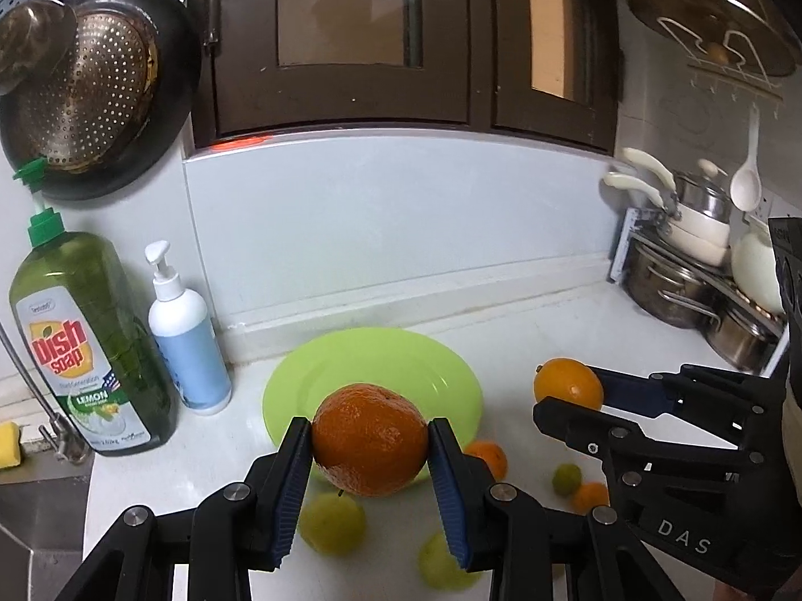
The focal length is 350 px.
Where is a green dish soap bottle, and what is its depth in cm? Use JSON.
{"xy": [88, 343], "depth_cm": 21.4}
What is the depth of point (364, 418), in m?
0.102
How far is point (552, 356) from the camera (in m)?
0.416
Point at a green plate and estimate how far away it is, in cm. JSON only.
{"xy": [373, 361], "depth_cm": 40.1}
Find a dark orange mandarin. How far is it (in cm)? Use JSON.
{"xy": [370, 440], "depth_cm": 9.9}
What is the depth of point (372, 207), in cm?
37.9
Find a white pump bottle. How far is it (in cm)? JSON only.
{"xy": [188, 339], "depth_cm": 28.4}
